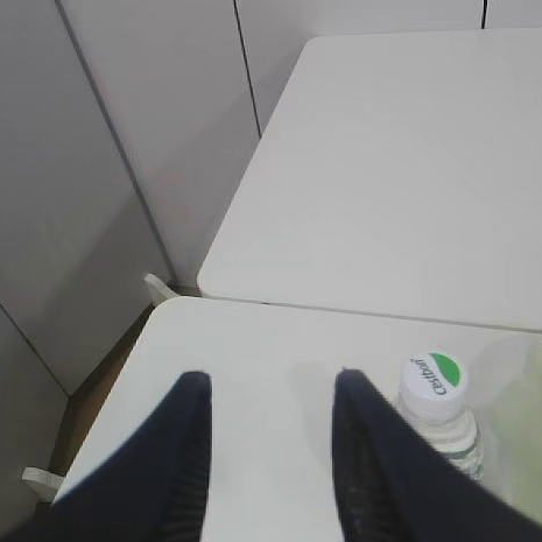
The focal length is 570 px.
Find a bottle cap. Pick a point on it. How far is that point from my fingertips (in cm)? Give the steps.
Where the fingertips would meet: at (271, 411), depth ≈ 12.0 cm
Bottle cap: at (435, 379), depth ≈ 27.5 cm
Forward = object depth - fingertip depth = 27.5 - 12.0 = 15.5 cm
Right of the fingertips ≈ 8.1 cm
Down from the fingertips ≈ 2.5 cm
Distance = √(forward² + right² + down²) = √(15.5² + 8.1² + 2.5²) = 17.7 cm
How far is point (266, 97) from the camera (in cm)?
110.4
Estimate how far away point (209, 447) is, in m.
0.114
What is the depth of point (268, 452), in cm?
45.4
